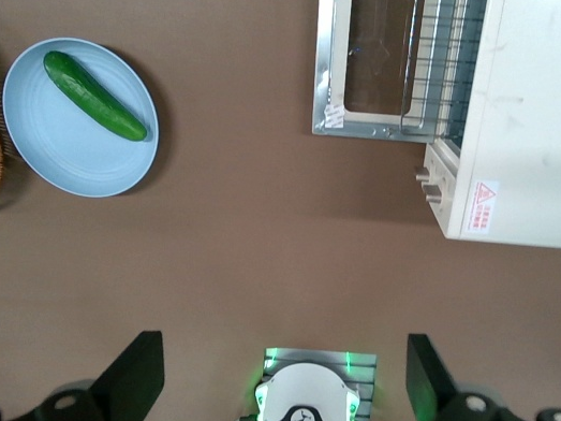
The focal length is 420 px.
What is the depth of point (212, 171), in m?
0.623
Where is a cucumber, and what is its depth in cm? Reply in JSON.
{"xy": [93, 97], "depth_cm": 55.6}
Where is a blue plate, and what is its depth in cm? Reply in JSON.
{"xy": [62, 154], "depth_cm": 61.9}
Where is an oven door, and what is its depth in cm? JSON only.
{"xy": [369, 39], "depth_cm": 54.9}
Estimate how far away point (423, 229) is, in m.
0.634
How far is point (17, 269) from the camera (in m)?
0.706
